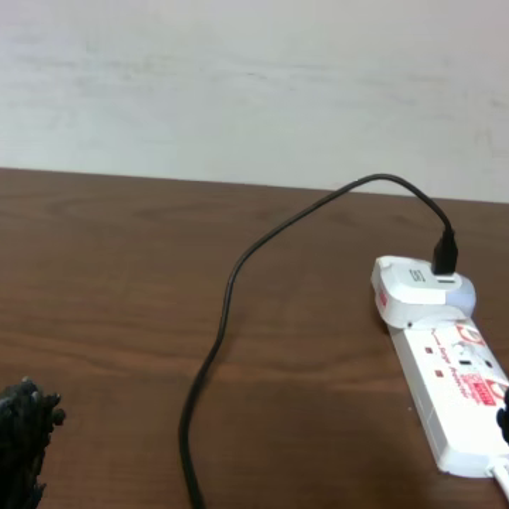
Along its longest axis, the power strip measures 15.6 centimeters.
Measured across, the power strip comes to 6.4 centimeters.
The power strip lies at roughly 29.6 centimeters from the camera.
